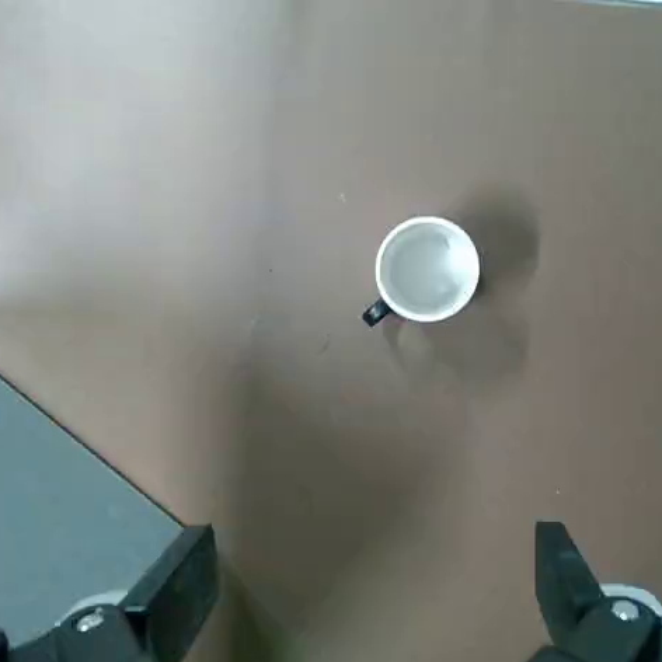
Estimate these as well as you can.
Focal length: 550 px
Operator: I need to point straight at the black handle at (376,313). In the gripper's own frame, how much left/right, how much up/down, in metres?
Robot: Left by 0.025 meters, then up by 0.036 meters.
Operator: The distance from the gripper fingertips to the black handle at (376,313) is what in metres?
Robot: Approx. 0.374 meters.
